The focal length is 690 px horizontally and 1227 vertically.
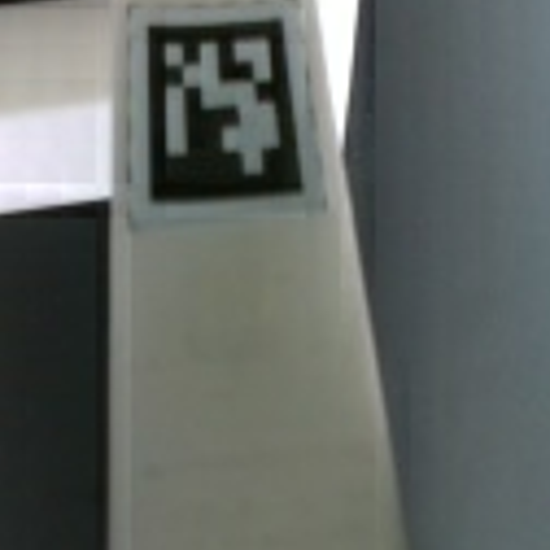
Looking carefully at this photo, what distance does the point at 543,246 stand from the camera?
0.950ft

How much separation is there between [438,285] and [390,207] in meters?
0.036

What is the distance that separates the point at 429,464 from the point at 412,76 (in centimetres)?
13.6

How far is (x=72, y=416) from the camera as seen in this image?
282mm

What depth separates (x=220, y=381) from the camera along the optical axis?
0.263 feet

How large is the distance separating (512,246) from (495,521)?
0.118m

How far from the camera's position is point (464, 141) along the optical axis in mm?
258

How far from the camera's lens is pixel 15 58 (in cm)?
19.2

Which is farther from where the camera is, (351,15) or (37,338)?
(37,338)

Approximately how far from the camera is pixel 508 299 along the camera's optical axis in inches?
11.77

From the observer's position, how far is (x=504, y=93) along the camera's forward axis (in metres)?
0.252

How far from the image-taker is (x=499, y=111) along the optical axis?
0.256m

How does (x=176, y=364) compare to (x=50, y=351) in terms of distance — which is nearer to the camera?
(x=176, y=364)

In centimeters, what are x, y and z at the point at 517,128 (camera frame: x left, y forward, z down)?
(-8.7, 26.0, -3.0)

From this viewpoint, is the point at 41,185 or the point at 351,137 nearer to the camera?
the point at 41,185

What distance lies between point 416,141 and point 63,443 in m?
0.160

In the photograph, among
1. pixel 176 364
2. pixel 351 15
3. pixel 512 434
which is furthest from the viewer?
pixel 512 434

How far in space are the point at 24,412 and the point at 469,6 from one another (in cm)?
19.0

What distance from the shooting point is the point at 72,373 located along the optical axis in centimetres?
27.1

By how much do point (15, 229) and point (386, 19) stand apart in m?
0.133

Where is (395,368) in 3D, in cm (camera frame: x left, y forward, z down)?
(-5.2, 30.6, 2.3)

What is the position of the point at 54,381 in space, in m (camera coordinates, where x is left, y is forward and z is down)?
(0.089, 0.272, 0.024)

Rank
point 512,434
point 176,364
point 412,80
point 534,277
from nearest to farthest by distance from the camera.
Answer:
point 176,364 → point 412,80 → point 534,277 → point 512,434
